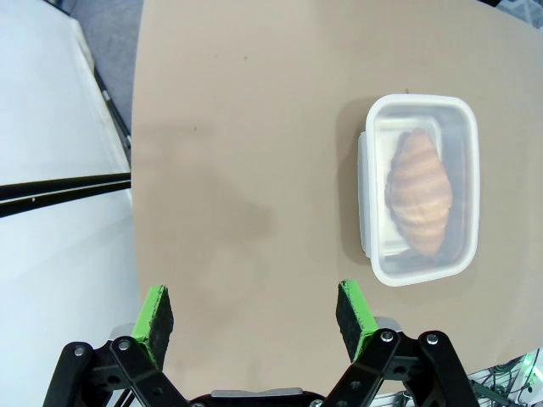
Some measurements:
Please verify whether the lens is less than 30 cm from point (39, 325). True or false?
false
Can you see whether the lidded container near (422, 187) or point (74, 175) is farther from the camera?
point (74, 175)
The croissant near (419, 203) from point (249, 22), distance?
29.0 cm
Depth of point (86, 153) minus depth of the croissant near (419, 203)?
60.5 cm
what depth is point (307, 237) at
35.0 cm
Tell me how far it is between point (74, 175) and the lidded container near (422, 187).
93.0 cm
